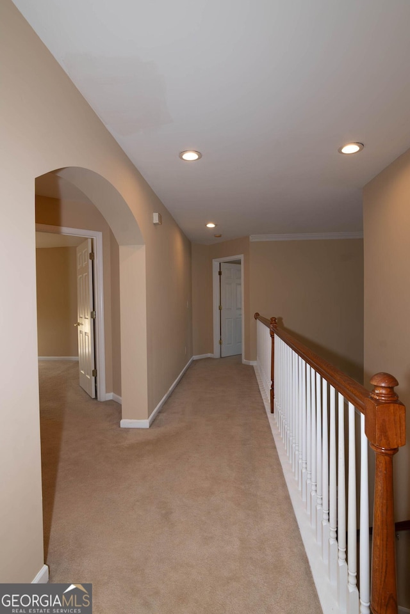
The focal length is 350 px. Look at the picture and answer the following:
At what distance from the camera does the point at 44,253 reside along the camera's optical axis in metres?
7.43

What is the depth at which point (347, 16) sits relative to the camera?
1446 millimetres

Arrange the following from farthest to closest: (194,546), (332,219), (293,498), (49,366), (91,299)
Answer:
(49,366) > (332,219) > (91,299) > (293,498) > (194,546)

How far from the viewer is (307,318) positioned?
249 inches

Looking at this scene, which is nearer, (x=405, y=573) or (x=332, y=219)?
(x=405, y=573)

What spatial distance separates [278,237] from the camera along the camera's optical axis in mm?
6297

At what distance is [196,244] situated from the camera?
23.4 feet

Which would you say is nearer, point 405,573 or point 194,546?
point 194,546

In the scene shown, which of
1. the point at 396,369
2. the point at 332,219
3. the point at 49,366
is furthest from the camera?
the point at 49,366

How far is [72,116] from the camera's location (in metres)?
1.81

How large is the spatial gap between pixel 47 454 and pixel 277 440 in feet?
6.11

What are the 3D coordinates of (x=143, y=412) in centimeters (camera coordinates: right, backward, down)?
(-59, -335, 102)

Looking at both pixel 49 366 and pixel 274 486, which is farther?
pixel 49 366

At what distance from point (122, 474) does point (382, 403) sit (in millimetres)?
2060

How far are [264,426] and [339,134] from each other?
2.54 metres

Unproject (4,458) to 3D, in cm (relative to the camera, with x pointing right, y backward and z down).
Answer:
(-72, -125, 54)

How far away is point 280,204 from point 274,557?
3.67 m

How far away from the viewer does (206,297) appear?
7223 mm

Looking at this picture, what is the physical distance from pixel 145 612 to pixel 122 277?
255 centimetres

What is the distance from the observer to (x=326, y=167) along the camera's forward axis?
10.2ft

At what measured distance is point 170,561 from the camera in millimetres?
1644

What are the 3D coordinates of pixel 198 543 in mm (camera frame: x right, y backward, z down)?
(-31, -1756, 1196)

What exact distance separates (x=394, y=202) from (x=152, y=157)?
2111 millimetres
